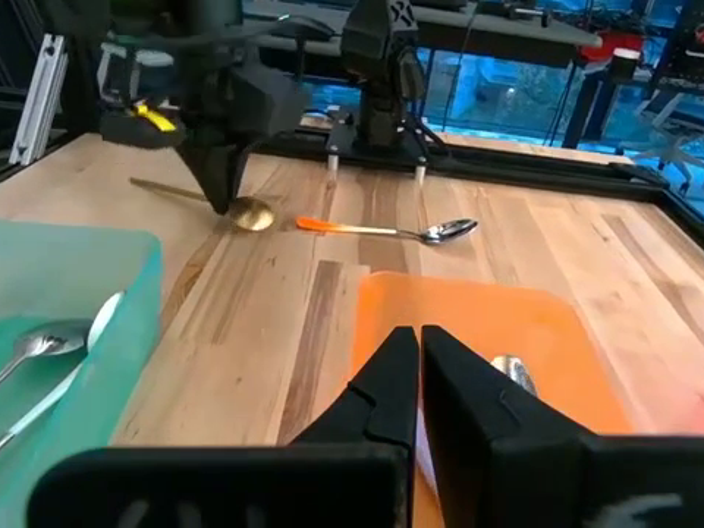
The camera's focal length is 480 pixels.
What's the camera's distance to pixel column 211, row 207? About 0.470 m.
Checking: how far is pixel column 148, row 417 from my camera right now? About 0.264 m.
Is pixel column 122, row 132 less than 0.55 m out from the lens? Yes.
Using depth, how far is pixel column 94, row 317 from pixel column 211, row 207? About 0.178 m.
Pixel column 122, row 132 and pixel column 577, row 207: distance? About 0.485 m.
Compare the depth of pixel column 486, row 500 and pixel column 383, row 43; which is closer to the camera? Pixel column 486, row 500.
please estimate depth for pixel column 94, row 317 About 0.321 m.
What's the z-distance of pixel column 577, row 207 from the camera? About 0.559 m.
